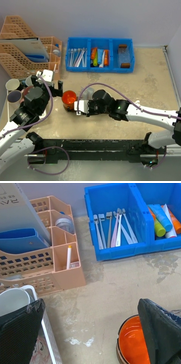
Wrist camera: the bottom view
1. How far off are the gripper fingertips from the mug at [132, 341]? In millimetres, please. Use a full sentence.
The straight-line distance between the gripper tips and the mug at [132, 341] is 225 millimetres.
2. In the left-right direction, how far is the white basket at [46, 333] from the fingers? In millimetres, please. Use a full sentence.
For the fingers to line up with the white basket at [46, 333], the hand should shift 100 millimetres left.
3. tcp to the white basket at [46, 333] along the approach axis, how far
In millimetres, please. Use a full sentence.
Only counting the approach direction, the white basket at [46, 333] is forward of the fingertip plane by 43 millimetres.
